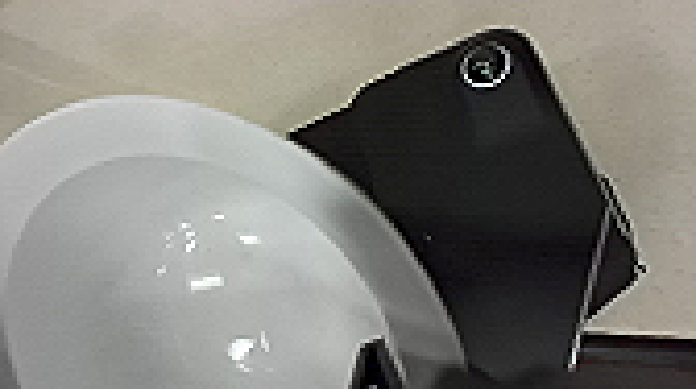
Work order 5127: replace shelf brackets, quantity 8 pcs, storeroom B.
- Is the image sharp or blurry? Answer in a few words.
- Somewhat blurry and low-resolution
- If I'm looking through this camera, how far away is point [358, 142]? Roughly is fine. Spell it out.
- fifty-three centimetres
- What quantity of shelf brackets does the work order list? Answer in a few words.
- 8 pcs
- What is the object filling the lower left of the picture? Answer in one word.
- Bowl
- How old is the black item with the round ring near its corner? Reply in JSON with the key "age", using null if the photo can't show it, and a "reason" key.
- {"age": null, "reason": "The photo can't show how old the item is."}
- Give me the direct distance from point [374, 324] to the white bowl at [196, 271]. Roughly is fine. Spell it out.
- eight centimetres
- Estimate depth: point [130, 357]. Roughly is fine. Spell it out.
- sixteen centimetres
